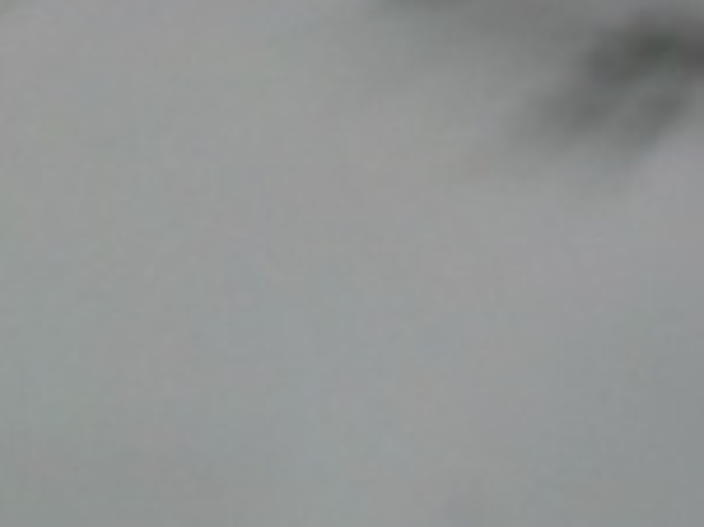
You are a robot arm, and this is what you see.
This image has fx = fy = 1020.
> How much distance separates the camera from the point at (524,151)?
335 millimetres
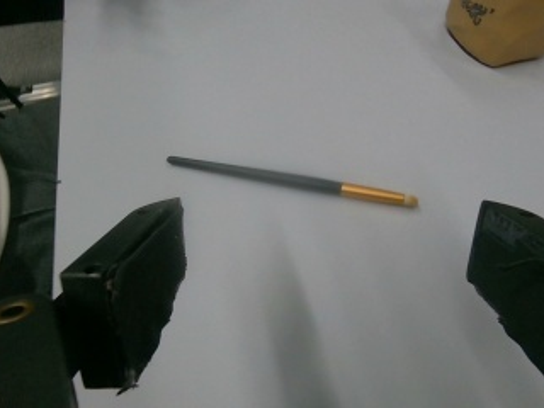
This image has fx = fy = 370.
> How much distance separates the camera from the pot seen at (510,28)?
245 millimetres
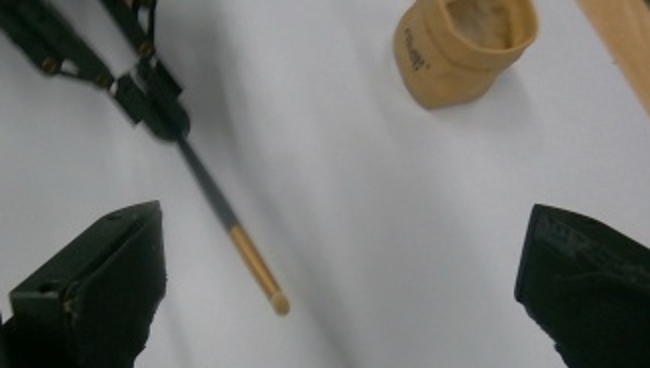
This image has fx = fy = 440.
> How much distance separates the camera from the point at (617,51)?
427 millimetres
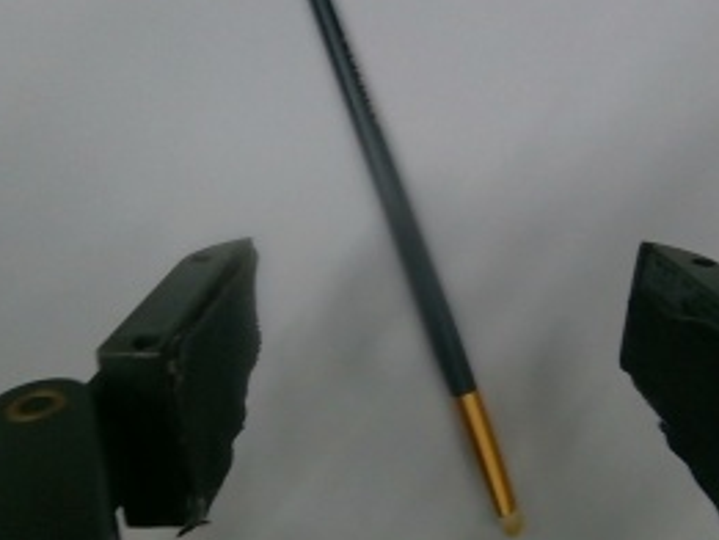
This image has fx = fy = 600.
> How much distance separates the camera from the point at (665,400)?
89 millimetres
